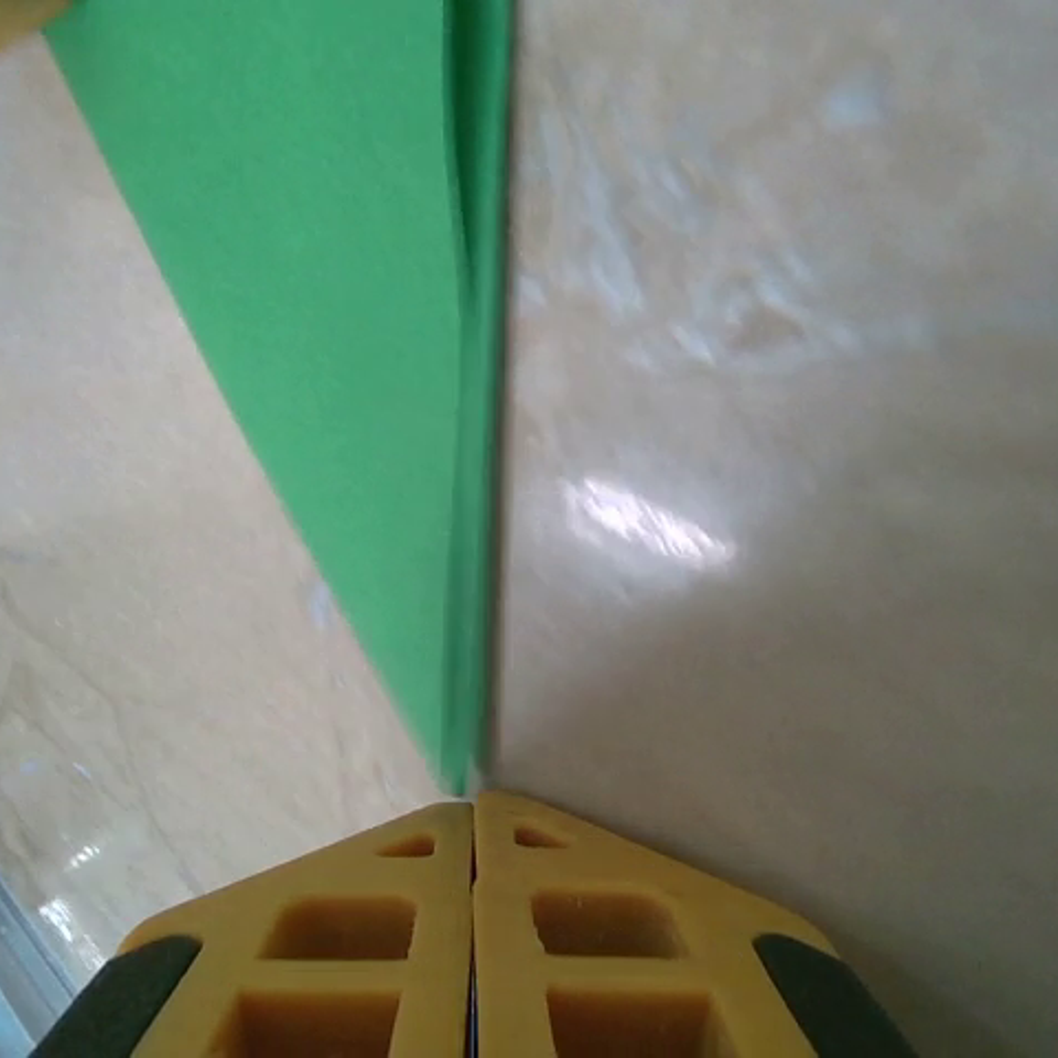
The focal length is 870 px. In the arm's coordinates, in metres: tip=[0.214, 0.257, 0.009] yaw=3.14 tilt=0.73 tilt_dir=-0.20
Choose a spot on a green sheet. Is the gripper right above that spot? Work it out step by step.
Green sheet: pixel (305, 153)
Going straight down, the gripper lands at: (487, 830)
Gap right in the image ≈ -0.019 m
Gap up in the image ≈ 0.069 m
Image right, in the arm's axes = (cos(yaw), sin(yaw)) = (cos(3.14), sin(3.14)) = (-1.000, 0.002)
Image up, in the arm's axes = (-sin(yaw), cos(yaw)) = (-0.002, -1.000)
Move = gap right × image right + gap up × image up = -0.019 × (-1.000, 0.002) + 0.069 × (-0.002, -1.000) = (0.019, -0.069) m
Target = tip + move = (0.214, 0.257) + (0.019, -0.069) = (0.233, 0.188) m
Length of the move = √(0.019² + (-0.069)²) = 0.072 m
Lined up (within 0.02 m)? 0.072 ≥ 0.02, so no
